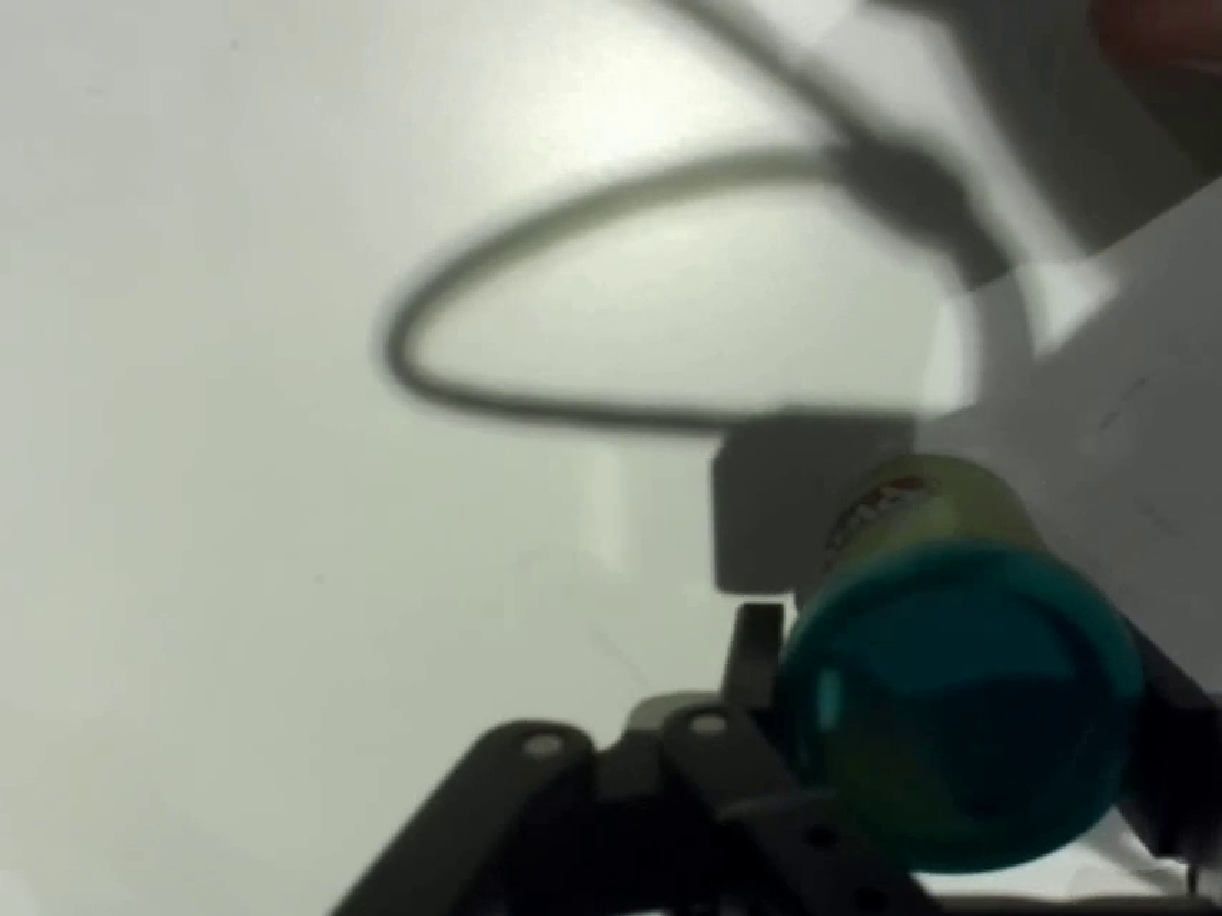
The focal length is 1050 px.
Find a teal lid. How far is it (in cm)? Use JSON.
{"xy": [957, 677], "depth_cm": 14.3}
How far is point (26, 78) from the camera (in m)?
0.173
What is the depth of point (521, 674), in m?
0.214
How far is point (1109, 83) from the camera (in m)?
0.158
